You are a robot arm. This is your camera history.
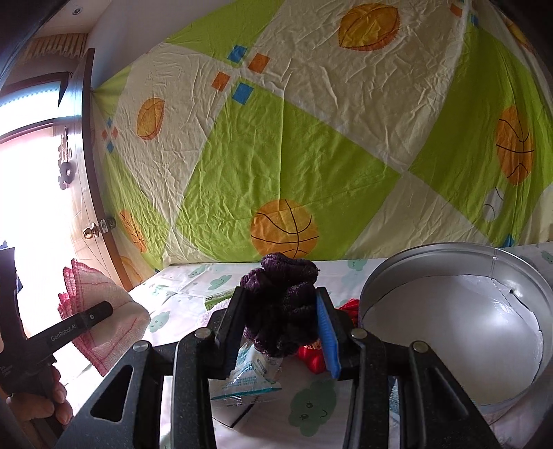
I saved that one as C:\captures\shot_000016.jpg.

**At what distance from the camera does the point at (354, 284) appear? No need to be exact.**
about 0.35 metres

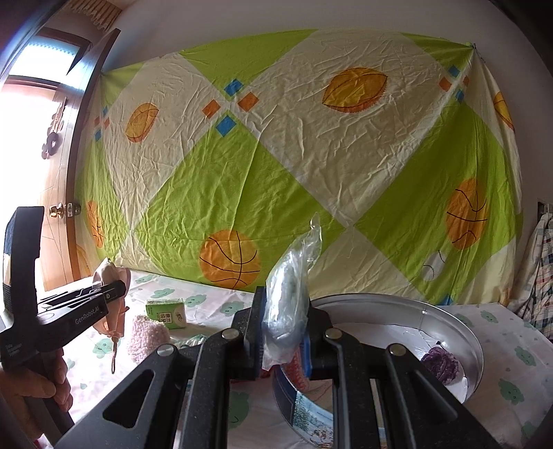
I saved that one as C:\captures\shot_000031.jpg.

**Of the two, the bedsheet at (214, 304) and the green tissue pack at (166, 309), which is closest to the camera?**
the green tissue pack

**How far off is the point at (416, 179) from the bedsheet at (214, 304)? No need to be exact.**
about 0.50 metres

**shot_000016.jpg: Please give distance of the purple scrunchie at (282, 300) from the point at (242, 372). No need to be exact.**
about 0.10 metres

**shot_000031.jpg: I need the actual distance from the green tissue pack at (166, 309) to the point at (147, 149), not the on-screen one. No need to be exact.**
about 0.42 metres

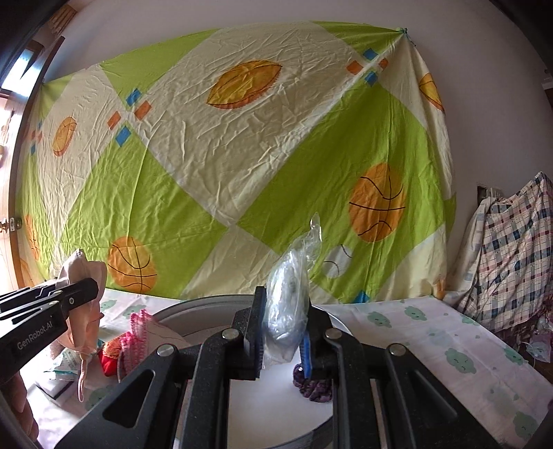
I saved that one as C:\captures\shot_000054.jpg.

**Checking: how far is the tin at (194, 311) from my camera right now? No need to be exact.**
about 0.30 metres

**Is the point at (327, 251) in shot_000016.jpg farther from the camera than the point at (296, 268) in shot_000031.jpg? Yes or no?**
yes

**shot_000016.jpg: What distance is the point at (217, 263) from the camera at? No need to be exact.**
about 0.57 metres

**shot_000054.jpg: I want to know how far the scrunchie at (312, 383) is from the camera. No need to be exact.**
about 0.18 metres

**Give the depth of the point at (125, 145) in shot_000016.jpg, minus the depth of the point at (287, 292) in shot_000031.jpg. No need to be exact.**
0.41 metres

